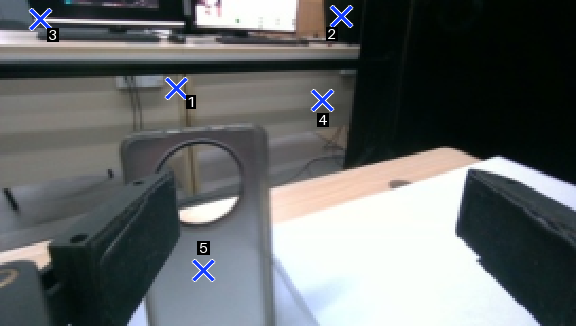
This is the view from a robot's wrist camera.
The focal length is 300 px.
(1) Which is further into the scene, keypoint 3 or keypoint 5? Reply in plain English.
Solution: Keypoint 3 is deeper.
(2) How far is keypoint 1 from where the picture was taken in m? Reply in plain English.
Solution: It's roughly 1.27 metres from the lens.
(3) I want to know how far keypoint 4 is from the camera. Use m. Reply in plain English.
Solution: It's about 1.79 metres away.
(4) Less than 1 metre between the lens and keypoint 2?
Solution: Nope
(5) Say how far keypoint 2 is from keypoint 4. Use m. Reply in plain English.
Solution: About 0.72 metres apart.
